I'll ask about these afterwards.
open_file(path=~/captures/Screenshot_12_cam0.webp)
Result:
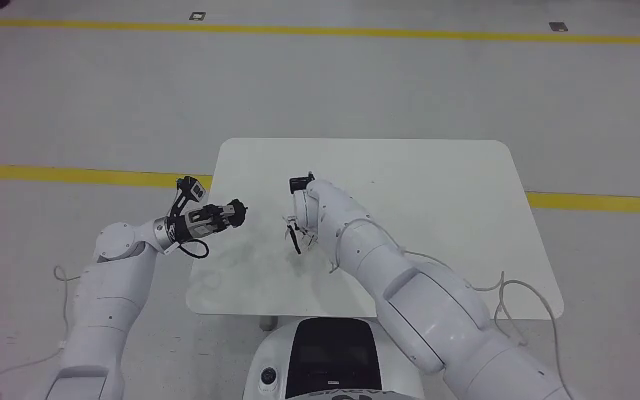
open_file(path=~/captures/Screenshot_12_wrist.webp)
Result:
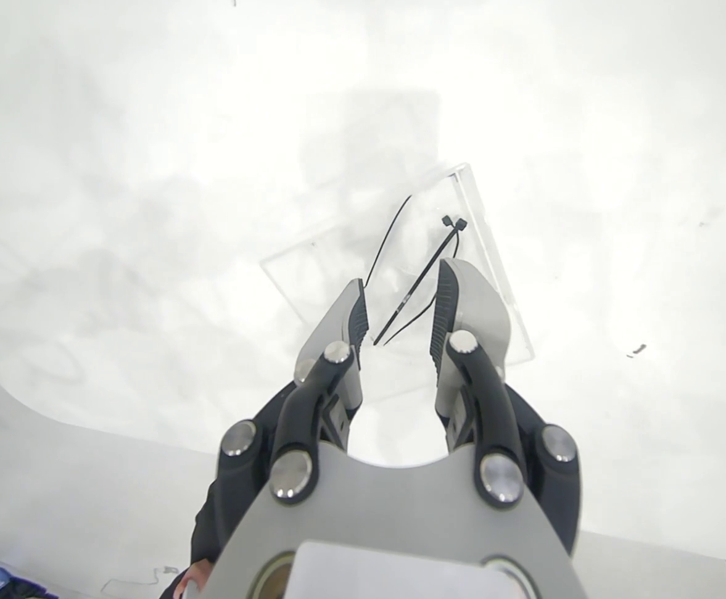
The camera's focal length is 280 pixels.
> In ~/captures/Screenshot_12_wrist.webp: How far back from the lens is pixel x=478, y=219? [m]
0.133 m
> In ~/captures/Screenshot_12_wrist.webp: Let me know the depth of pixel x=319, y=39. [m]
0.111 m
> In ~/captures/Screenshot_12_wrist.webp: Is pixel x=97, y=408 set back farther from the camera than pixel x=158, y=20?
yes
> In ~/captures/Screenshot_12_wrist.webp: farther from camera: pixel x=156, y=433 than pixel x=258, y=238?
yes
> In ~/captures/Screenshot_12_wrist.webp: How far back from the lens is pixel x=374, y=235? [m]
0.150 m
